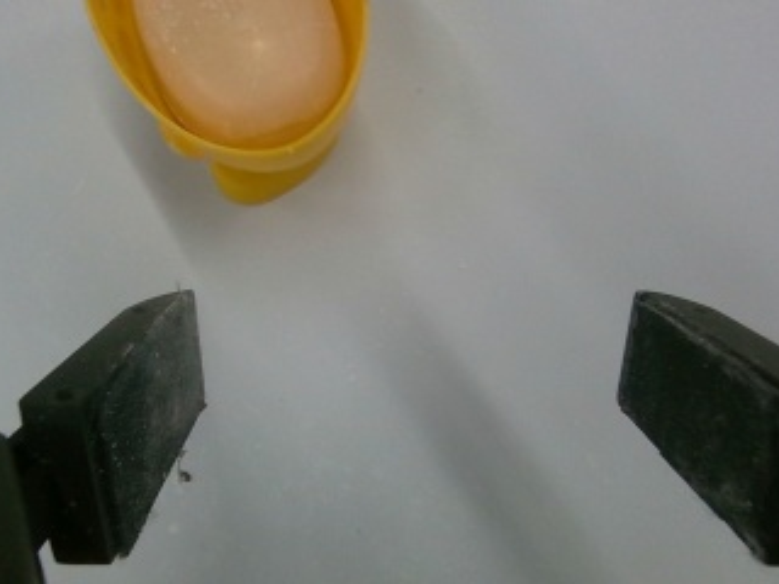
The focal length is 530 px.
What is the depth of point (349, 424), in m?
0.158
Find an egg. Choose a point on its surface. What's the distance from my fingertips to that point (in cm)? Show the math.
Where the fingertips would meet: at (411, 322), depth ≈ 11.2 cm
Egg: at (247, 54), depth ≈ 14.5 cm
Forward = object depth - fingertip depth = 14.5 - 11.2 = 3.3 cm
Right of the fingertips ≈ -4.2 cm
Down from the fingertips ≈ -7.2 cm
Distance = √(forward² + right² + down²) = √(3.3² + (-4.2)² + (-7.2)²) = 9.0 cm
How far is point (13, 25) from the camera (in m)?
0.216
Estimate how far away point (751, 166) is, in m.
0.178
